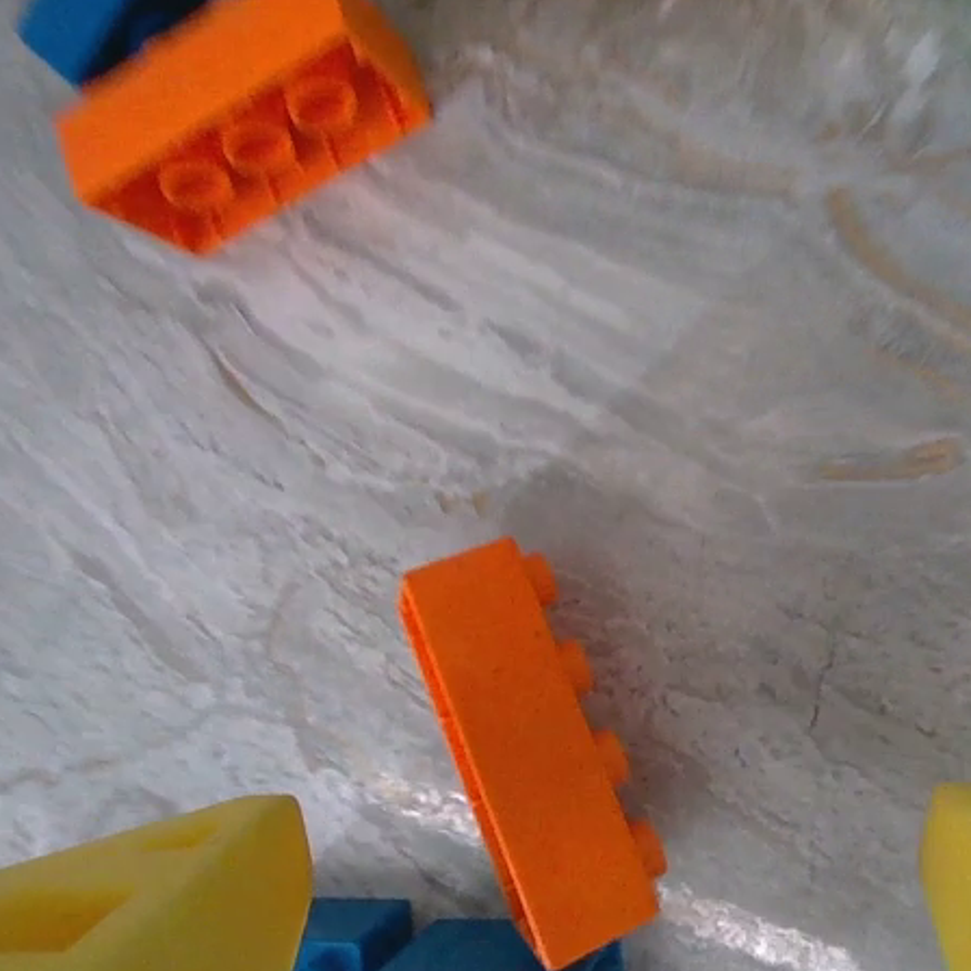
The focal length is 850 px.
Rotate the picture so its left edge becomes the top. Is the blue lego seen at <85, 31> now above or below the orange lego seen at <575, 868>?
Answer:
above
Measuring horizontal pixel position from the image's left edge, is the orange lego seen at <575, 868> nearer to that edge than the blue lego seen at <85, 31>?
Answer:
no
